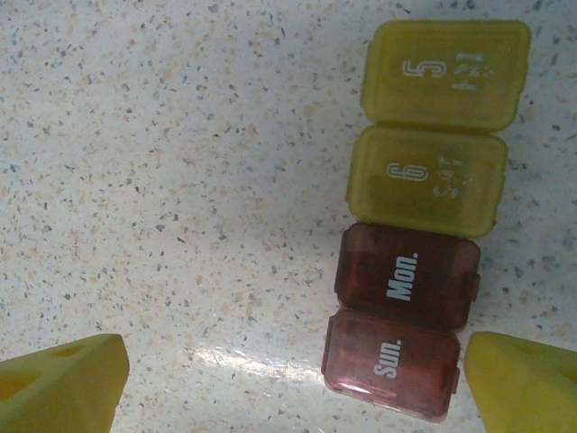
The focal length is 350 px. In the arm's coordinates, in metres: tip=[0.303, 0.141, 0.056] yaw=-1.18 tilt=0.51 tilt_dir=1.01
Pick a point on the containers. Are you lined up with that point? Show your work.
Containers: at (410, 234)
Spot straight below the gripper: (331, 303)
Offset right in the image: about 0.030 m
Offset up in the image: about 0.030 m
Image right, in the arm's axes = (cos(yaw), sin(yaw)) = (cos(-1.18), sin(-1.18)) = (0.381, -0.925)
Image up, in the arm's axes = (-sin(yaw), cos(yaw)) = (0.925, 0.381)
Move = offset right * image right + offset up * image up = 0.030 * (0.381, -0.925) + 0.030 * (0.925, 0.381) = (0.039, -0.016) m
Target = tip + move = (0.303, 0.141) + (0.039, -0.016) = (0.342, 0.125) m
Distance to move = sqrt(0.039^2 + (-0.016)^2) = 0.042 m
Lined up (within 0.02 m)? 0.042 >= 0.02, so no
